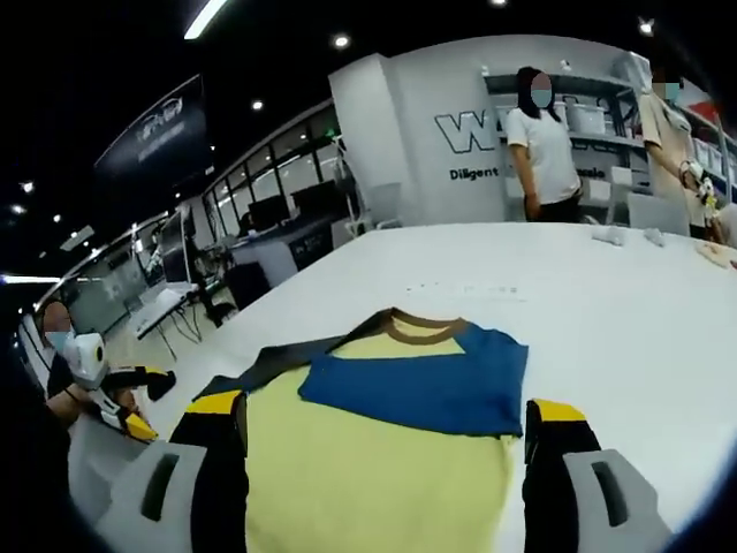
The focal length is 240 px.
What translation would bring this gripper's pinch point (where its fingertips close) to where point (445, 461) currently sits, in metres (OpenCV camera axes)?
(0.050, 0.112, 0.060)

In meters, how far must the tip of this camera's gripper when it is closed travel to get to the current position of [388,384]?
0.184

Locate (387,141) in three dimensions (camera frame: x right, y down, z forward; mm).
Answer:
(57, -1517, 2172)

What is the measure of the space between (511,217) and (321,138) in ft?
9.876

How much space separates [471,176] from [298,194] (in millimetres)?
2606

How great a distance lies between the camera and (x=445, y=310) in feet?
1.429

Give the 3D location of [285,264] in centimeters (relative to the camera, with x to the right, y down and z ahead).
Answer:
(-93.7, -23.5, 221.6)

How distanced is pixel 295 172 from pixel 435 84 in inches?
107.26

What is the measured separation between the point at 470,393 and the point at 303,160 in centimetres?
418.3

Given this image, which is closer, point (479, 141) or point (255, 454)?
point (255, 454)

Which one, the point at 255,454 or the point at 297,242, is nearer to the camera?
the point at 255,454

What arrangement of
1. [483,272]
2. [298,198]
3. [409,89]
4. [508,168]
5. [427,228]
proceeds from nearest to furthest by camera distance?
[483,272]
[427,228]
[508,168]
[409,89]
[298,198]

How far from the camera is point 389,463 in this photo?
199 millimetres

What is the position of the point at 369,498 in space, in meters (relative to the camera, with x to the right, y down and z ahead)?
(-0.012, 0.196, 0.165)

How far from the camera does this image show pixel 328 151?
326.0cm

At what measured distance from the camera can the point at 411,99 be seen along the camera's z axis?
2.078 m

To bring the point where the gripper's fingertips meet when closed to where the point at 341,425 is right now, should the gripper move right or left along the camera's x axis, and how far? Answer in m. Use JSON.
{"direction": "left", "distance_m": 0.059}

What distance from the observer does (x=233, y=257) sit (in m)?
2.589

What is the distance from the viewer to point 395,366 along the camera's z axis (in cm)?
32.6

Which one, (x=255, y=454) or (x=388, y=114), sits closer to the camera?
(x=255, y=454)

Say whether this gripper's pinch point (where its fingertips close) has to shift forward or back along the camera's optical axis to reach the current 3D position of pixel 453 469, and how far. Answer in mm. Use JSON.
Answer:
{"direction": "forward", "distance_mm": 49}

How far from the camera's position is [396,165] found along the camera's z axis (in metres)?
2.258

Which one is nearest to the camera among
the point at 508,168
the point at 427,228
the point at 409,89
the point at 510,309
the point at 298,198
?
the point at 510,309

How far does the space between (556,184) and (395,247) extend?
1.005 meters

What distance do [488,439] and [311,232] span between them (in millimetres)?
2371

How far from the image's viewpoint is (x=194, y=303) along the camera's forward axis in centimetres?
330.7

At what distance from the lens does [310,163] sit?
3.470 metres
